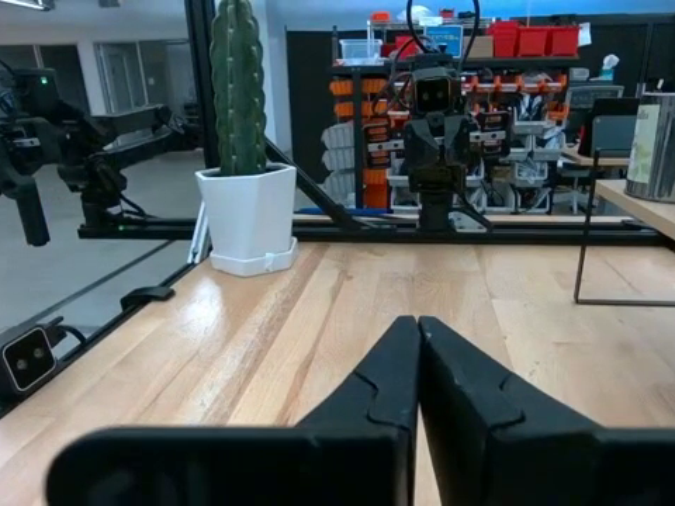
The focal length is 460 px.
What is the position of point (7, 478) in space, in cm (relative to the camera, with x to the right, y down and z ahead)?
(-22.2, 15.3, 32.0)

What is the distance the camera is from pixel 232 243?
2.124 ft

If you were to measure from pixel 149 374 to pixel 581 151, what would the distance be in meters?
2.324

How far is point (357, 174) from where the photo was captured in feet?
9.299

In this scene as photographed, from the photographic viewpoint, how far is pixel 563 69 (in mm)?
2120

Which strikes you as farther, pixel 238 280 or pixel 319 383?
pixel 238 280

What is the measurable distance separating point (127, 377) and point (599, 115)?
7.476 ft

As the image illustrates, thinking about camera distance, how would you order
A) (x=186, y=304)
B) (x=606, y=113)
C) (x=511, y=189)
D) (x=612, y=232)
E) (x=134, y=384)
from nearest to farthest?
(x=134, y=384), (x=186, y=304), (x=612, y=232), (x=606, y=113), (x=511, y=189)

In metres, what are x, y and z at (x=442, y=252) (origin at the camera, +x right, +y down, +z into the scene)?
(0.170, -0.001, 0.722)

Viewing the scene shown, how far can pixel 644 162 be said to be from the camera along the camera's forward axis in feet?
1.235

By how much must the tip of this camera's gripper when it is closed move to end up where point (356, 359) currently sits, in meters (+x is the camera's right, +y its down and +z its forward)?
(0.001, 0.083, 0.330)

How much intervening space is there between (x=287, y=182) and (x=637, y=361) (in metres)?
0.475

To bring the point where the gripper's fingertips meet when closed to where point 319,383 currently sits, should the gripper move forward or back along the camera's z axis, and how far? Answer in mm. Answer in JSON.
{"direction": "forward", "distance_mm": 296}

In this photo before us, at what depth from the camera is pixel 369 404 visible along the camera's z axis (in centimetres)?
6.4

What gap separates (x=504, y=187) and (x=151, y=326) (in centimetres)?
217.7

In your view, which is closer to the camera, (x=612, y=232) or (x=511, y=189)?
(x=612, y=232)

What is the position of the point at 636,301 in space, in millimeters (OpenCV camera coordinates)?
(358, 58, 517)

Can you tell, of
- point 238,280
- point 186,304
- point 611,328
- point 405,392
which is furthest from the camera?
point 238,280

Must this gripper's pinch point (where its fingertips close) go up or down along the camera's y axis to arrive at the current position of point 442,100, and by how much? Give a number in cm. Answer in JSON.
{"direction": "up", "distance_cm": 21.5}

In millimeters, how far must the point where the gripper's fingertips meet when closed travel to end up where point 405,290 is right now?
482

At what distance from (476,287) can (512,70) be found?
6.399 feet

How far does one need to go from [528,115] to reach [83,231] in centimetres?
200.6

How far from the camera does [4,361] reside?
0.390 meters

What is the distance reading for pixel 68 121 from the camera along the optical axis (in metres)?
0.744

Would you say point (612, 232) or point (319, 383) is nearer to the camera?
point (319, 383)

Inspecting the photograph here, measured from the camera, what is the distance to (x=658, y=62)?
14.467 feet

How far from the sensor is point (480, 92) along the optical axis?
222.7 cm
